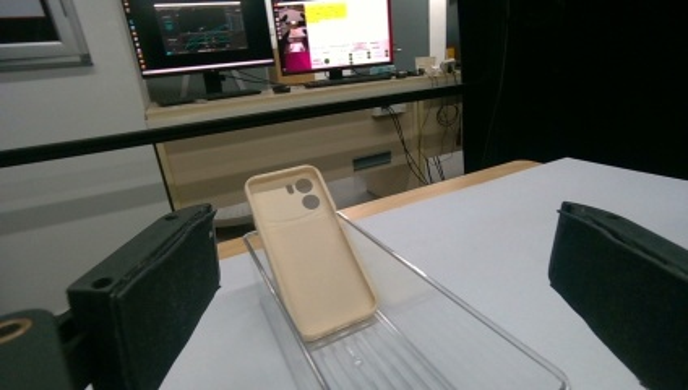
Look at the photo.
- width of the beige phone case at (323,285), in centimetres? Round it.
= 8
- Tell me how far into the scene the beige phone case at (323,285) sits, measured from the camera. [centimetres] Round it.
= 32
